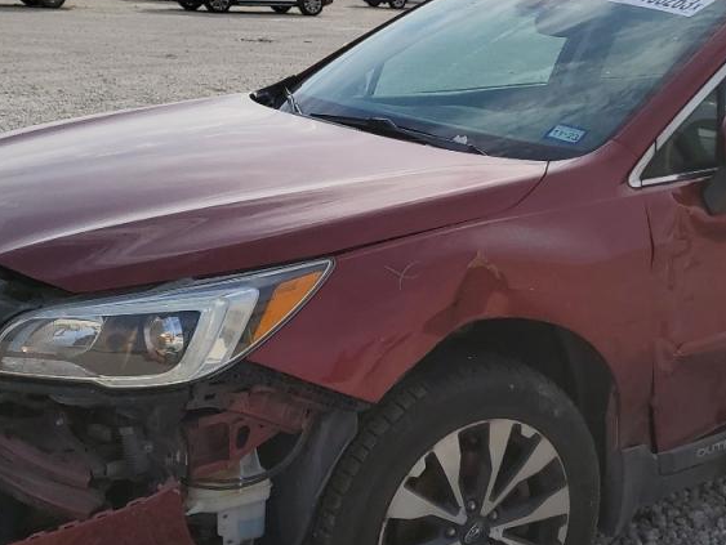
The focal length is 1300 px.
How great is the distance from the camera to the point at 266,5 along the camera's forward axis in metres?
36.6

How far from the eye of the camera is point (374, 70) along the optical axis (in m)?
4.29

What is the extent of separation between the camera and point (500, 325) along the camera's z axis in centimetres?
313

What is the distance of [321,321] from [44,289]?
1.92 ft

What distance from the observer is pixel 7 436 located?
2878 millimetres

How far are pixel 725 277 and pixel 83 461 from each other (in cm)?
169

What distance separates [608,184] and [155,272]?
3.75 feet

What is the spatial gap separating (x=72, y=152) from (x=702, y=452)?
190 centimetres

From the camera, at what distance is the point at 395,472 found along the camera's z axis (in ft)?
9.50

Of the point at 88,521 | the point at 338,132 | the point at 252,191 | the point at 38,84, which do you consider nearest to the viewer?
the point at 88,521

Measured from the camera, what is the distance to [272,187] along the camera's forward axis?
3.14 meters

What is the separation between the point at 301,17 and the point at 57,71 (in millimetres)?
18084

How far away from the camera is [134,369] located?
2.70 m

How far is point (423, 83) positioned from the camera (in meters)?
4.06

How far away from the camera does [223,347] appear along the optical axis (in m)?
2.71

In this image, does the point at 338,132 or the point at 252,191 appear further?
the point at 338,132

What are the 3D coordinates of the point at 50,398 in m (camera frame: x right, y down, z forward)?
(-0.65, 0.27, 2.83)

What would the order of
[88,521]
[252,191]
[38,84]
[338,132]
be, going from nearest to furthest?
[88,521] < [252,191] < [338,132] < [38,84]

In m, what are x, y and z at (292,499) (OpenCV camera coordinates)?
(-0.15, 0.49, 2.82)

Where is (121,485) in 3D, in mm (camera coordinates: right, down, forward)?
(-497, 444, 2783)

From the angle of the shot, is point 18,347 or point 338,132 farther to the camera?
point 338,132

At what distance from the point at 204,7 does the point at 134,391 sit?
3320cm

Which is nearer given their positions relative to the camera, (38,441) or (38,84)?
(38,441)
